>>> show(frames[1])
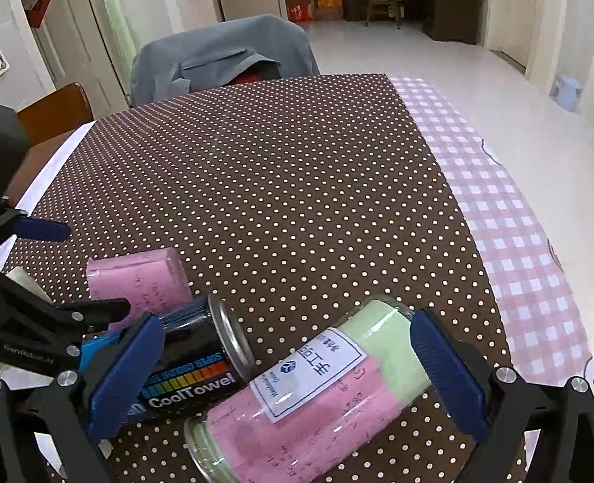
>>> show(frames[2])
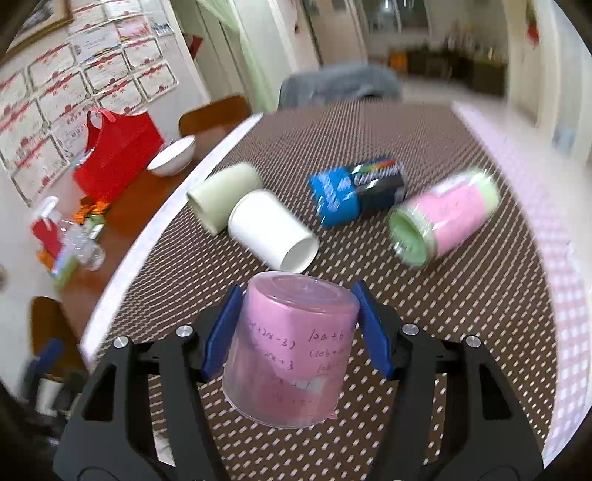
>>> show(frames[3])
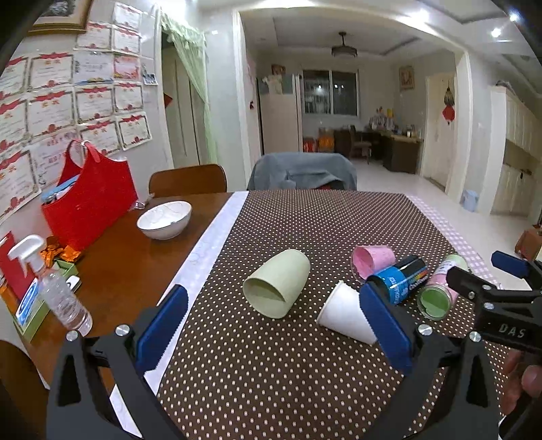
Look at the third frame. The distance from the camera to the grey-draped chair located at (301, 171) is 94 cm.
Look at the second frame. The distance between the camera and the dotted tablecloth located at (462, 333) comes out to 15 cm.
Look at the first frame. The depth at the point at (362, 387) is 13 cm.
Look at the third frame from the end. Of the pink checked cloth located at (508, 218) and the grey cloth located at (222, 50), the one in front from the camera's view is the pink checked cloth.
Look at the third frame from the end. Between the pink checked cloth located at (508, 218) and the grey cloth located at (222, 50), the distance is 72 cm.
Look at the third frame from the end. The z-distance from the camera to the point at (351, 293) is 23 cm.
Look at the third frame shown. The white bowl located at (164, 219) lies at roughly 57 cm from the camera.
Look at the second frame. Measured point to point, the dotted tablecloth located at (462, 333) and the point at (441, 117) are 50 cm apart.
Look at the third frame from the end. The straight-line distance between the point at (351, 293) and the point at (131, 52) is 223 cm.
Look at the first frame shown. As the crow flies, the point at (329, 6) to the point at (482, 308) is 456 cm.
